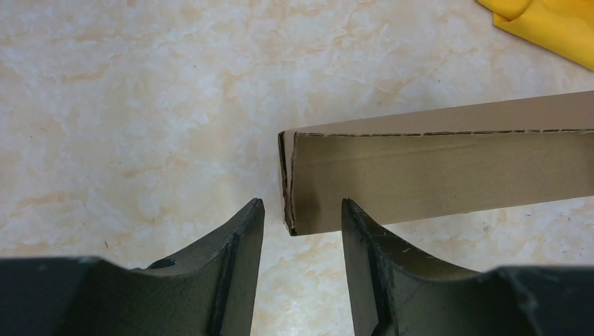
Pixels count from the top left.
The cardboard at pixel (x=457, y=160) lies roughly 9.7 centimeters from the fingertips.
